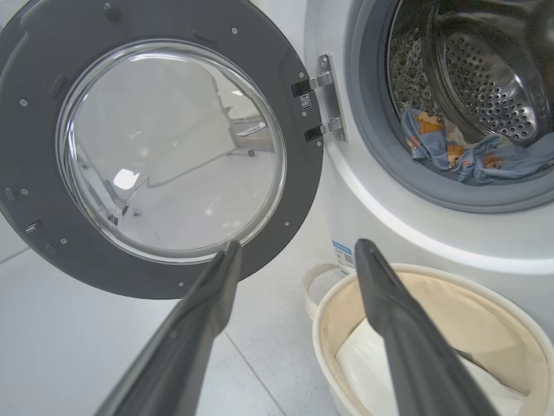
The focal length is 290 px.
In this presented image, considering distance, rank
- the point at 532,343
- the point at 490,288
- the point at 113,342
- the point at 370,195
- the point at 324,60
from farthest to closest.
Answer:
the point at 113,342 > the point at 370,195 > the point at 324,60 > the point at 490,288 > the point at 532,343

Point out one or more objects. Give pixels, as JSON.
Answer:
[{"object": "grey rubber ring", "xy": [508, 203]}]

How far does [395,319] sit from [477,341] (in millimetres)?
446

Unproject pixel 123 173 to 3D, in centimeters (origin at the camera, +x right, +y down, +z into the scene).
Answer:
(-20.6, -4.7, 39.5)

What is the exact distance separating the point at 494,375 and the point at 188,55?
615 millimetres

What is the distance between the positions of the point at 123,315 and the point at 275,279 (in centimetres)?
49.0

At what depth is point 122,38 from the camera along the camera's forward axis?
1.113ft

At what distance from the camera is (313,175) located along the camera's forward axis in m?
0.501

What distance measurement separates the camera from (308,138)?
474mm

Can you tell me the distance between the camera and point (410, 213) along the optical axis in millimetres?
456

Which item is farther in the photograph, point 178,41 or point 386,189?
point 386,189

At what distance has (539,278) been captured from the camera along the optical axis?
0.306 meters

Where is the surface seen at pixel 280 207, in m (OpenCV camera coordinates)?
(0.006, 0.000, 0.485)

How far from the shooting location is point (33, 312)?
107.0 cm

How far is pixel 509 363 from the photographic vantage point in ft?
1.165

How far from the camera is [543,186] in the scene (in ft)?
0.899

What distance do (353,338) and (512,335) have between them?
0.226 meters

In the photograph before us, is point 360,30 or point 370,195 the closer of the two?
point 360,30
